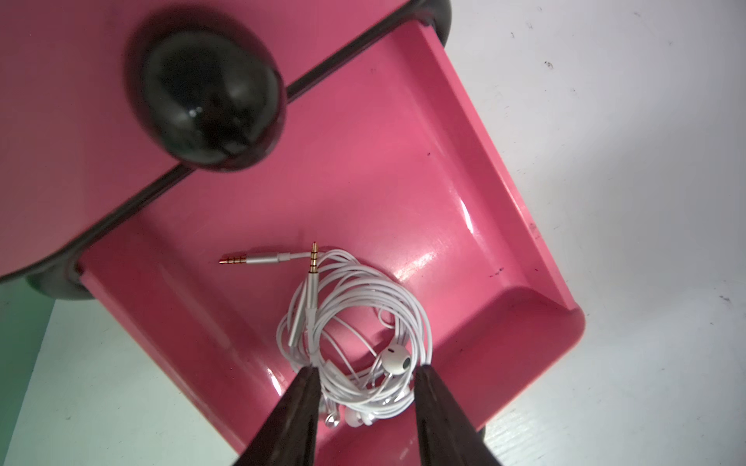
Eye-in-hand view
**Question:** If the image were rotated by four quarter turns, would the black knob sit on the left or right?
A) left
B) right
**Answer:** A

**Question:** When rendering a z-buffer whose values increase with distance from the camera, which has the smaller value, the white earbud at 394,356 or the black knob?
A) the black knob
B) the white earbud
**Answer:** A

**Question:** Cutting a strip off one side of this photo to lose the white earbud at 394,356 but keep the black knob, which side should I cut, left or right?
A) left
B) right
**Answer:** B

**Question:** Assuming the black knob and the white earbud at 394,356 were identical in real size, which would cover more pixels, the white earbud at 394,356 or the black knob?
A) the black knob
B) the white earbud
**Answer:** A

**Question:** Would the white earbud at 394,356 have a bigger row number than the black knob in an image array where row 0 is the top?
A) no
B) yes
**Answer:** B

